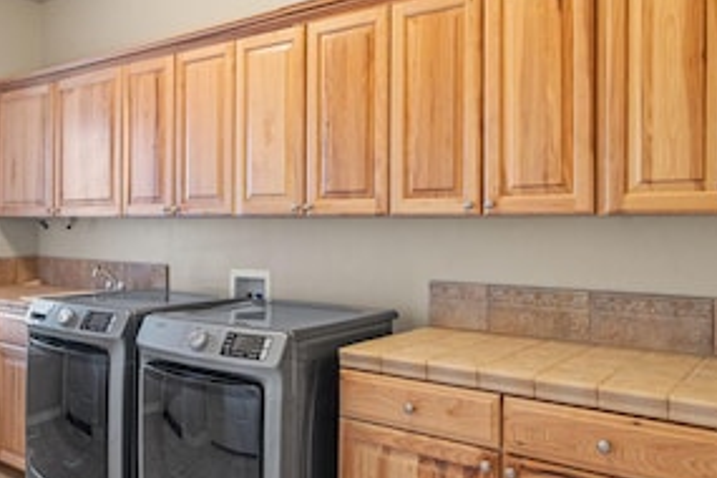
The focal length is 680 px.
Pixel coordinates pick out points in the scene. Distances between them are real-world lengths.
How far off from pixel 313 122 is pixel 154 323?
1006mm

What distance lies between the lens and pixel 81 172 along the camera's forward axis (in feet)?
12.0

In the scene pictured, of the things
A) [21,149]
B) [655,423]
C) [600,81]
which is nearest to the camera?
[655,423]

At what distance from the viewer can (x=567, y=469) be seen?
73.1 inches

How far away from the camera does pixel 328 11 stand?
2691 mm

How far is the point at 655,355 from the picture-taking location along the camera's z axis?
7.35 feet

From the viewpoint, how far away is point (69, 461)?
109 inches

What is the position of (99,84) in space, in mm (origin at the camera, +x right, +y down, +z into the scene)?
(-1411, -838, 3554)

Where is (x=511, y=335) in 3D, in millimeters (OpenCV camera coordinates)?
(547, 353, 2579)

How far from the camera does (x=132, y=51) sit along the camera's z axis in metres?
3.35

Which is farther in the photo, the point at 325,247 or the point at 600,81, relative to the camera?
the point at 325,247

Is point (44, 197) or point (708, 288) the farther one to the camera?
point (44, 197)

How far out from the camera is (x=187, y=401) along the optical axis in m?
2.38

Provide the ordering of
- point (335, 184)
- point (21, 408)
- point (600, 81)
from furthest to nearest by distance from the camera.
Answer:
point (21, 408), point (335, 184), point (600, 81)

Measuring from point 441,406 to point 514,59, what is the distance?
1131 millimetres

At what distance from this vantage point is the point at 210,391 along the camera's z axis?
231 centimetres

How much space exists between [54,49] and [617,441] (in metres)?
4.16

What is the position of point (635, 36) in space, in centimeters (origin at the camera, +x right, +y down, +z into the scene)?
(79, -59, 208)

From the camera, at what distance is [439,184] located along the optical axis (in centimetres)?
244

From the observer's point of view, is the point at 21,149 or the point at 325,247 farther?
the point at 21,149

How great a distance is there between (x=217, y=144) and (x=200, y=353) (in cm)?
110

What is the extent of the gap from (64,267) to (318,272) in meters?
2.05

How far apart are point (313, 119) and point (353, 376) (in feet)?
3.49
